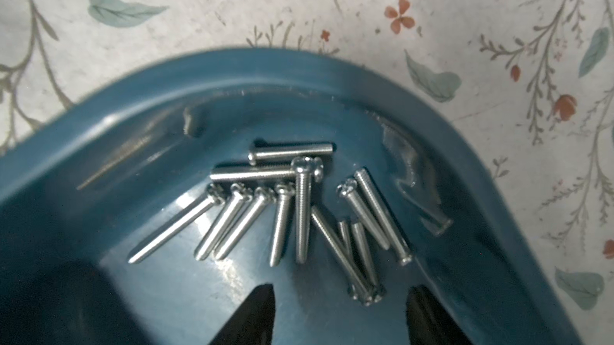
**Along the gripper's axis, how far is the screws seen at (300, 205) ahead of the jaws? I need it in mm.**
The screws seen at (300, 205) are 22 millimetres ahead.

**how far is the screws seen at (300, 205) off the gripper centerline, left or right? I need it in mm.**
Close to 19 millimetres left.

**Give the up/down error between the gripper's forward axis and the screws seen at (300, 205), measured in the wrist camera view. I need it in mm.**
About 23 millimetres up.

